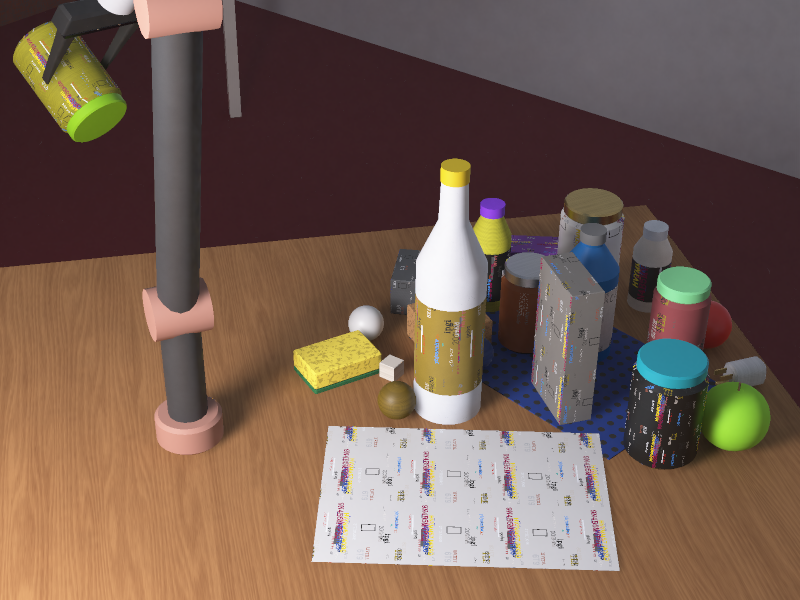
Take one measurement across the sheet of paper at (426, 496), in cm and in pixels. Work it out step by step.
Real size ≈ 29.5 cm
Edge pixels: (320, 493), (608, 502)
Apparent size = √((608 − 320)² + (502 − 493)²) = 288 px
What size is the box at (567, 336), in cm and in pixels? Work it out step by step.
Real size ≈ 18.9 cm
Edge pixels: (560, 424), (574, 254)
Apparent size = √((574 − 560)² + (424 − 254)²) = 171 px
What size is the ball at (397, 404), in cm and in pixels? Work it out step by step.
Real size ≈ 4.2 cm
Edge pixels: (397, 381), (397, 419)
Apparent size = 419 − 381 = 38 px
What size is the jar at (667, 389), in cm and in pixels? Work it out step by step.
Real size ≈ 13.8 cm
Edge pixels: (655, 468), (676, 339)
Apparent size = √((676 − 655)² + (468 − 339)²) = 131 px
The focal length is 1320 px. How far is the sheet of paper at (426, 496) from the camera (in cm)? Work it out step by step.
Depth = focal length × real size ÷ apparent size = 1320 × 29.5 ÷ 288 = 135.2 cm
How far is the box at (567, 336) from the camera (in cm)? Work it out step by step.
Depth = focal length × real size ÷ apparent size = 1320 × 18.9 ÷ 171 = 145.9 cm
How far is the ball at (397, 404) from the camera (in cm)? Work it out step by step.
Depth = focal length × real size ÷ apparent size = 1320 × 4.2 ÷ 38 = 145.9 cm
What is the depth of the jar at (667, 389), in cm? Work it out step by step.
Depth = focal length × real size ÷ apparent size = 1320 × 13.8 ÷ 131 = 139.1 cm
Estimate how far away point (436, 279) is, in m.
1.359
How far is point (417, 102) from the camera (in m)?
4.311
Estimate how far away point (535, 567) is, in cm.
127.1
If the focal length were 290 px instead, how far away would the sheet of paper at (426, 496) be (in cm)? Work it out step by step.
Depth = focal length × real size ÷ apparent size = 290 × 29.5 ÷ 288 = 29.7 cm
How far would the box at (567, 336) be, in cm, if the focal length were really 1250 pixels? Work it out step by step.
Depth = focal length × real size ÷ apparent size = 1250 × 18.9 ÷ 171 = 138.2 cm
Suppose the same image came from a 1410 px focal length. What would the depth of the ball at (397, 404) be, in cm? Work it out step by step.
Depth = focal length × real size ÷ apparent size = 1410 × 4.2 ÷ 38 = 155.8 cm
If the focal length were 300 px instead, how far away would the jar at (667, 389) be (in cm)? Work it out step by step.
Depth = focal length × real size ÷ apparent size = 300 × 13.8 ÷ 131 = 31.6 cm
